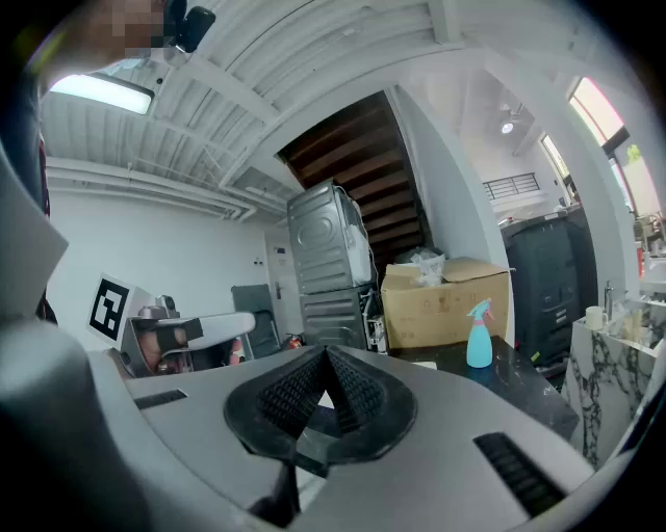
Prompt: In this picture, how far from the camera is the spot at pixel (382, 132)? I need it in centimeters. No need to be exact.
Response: 132cm

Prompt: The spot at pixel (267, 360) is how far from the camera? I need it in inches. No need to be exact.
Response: 3in

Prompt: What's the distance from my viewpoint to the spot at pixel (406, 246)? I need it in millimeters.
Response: 2435mm

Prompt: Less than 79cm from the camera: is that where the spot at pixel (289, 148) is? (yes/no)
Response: no

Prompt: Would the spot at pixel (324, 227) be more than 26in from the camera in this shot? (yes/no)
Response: yes

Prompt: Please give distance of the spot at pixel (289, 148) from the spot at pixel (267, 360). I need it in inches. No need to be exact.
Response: 84in

